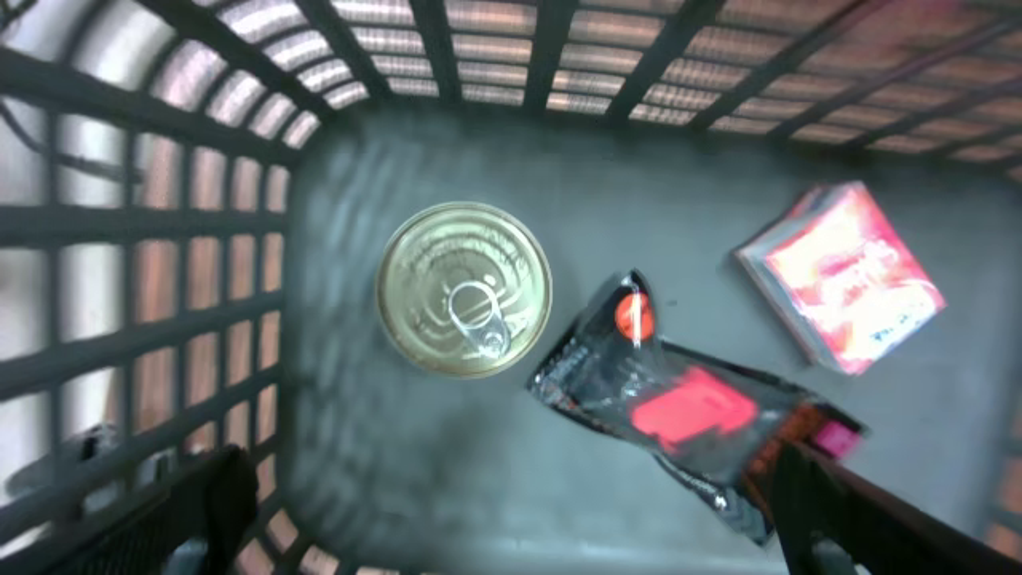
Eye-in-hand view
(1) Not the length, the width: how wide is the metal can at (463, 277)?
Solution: 7.5 centimeters
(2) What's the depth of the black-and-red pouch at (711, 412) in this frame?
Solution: 24.5 centimeters
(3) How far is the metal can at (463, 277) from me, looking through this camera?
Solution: 22.2 centimeters
